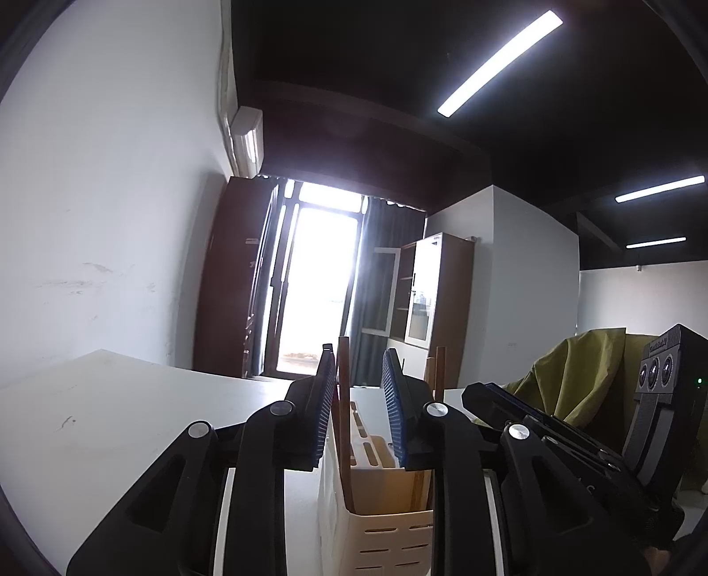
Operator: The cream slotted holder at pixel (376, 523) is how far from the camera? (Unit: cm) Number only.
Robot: 11.3
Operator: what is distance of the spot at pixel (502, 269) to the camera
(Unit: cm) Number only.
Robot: 228.3
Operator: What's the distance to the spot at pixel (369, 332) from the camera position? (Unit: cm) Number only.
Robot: 326.7
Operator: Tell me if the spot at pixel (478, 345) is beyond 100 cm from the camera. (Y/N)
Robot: Y.
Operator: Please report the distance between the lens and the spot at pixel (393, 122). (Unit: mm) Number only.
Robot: 2315
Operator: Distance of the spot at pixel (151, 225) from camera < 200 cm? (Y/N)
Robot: Y.
